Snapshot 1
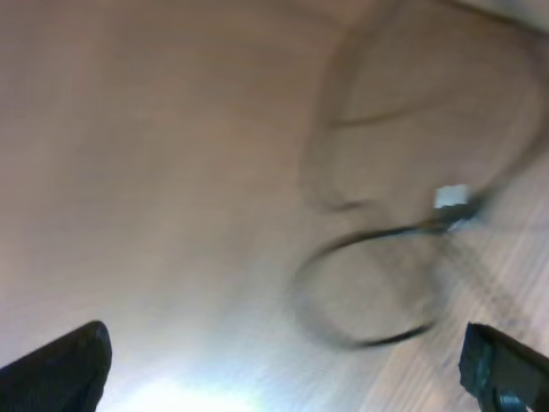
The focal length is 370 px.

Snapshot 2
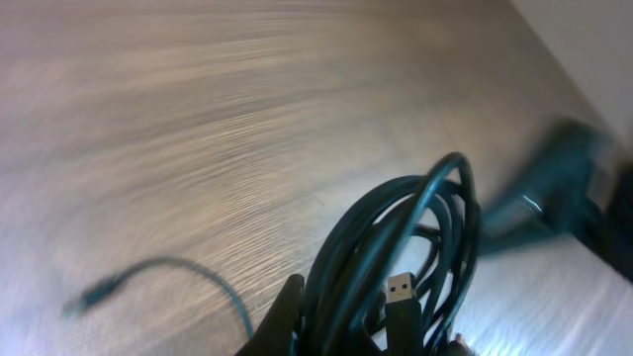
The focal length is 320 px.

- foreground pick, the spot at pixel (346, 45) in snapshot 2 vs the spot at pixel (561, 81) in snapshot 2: the spot at pixel (346, 45) in snapshot 2
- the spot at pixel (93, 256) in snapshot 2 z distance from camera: 22 cm
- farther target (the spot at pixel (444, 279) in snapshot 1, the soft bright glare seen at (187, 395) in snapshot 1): the soft bright glare seen at (187, 395) in snapshot 1
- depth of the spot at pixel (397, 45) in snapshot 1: 24 cm
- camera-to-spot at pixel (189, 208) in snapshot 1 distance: 30 cm
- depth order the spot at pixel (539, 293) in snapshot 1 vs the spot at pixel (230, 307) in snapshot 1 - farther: the spot at pixel (230, 307) in snapshot 1
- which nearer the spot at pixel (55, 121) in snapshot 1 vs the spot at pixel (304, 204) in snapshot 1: the spot at pixel (304, 204) in snapshot 1
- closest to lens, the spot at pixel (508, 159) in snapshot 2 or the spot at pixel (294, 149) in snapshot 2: the spot at pixel (294, 149) in snapshot 2
